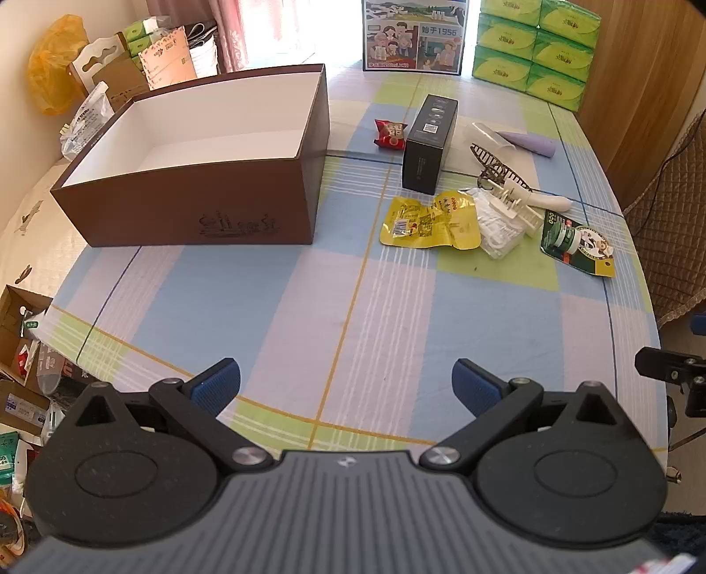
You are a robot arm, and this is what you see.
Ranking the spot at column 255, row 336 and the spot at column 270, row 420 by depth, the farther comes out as the spot at column 255, row 336.
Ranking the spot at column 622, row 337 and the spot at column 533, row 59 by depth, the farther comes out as the spot at column 533, row 59.
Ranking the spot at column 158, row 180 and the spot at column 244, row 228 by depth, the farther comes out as the spot at column 244, row 228.
